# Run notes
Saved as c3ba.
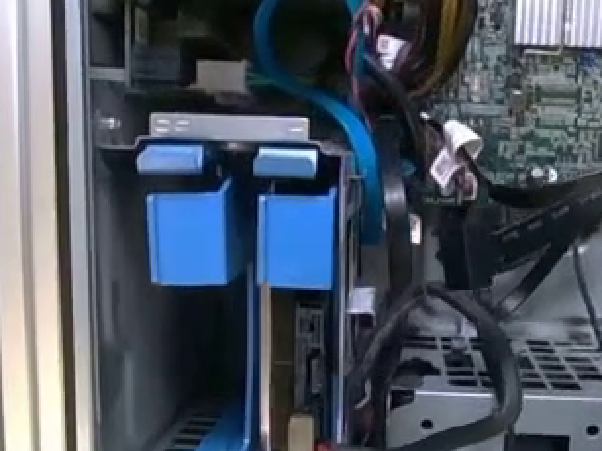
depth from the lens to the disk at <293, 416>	0.227m
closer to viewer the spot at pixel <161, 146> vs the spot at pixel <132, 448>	the spot at pixel <161, 146>
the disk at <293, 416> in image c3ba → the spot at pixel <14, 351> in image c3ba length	0.221m
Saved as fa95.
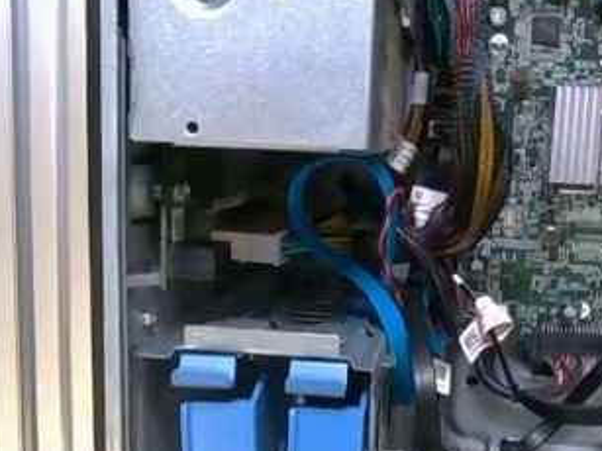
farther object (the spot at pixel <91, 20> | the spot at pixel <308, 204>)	the spot at pixel <308, 204>
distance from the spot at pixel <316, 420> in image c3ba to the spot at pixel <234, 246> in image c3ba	0.056m
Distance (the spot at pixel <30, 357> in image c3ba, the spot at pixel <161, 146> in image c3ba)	0.219m
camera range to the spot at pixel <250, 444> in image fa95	0.221m
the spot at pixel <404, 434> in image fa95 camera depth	0.279m
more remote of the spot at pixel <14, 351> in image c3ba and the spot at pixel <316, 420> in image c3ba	the spot at pixel <14, 351> in image c3ba
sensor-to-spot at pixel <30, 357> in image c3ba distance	0.398m
